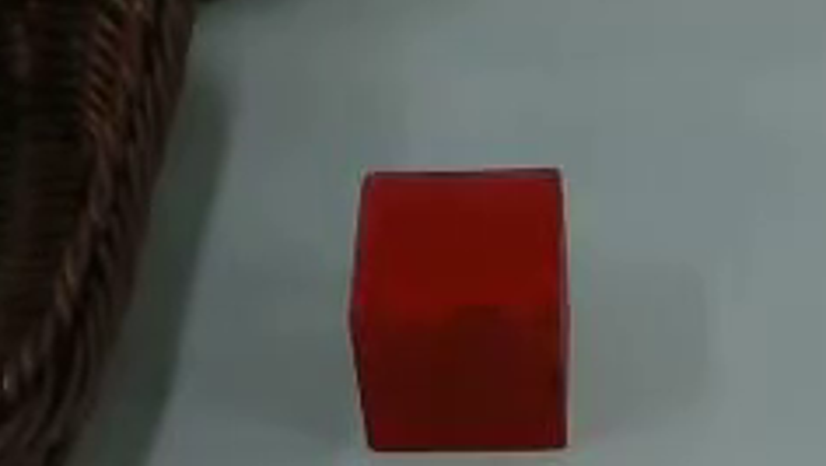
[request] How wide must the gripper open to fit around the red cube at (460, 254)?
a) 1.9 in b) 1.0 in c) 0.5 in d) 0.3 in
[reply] a)
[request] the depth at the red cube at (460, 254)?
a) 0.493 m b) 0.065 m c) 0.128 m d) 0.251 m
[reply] a)
